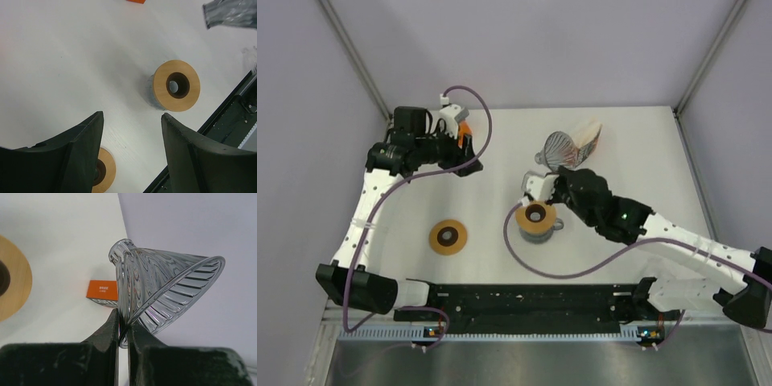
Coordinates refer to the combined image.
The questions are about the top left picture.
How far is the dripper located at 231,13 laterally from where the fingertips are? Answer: right 0.119m
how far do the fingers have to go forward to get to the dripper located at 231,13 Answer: approximately 0.118m
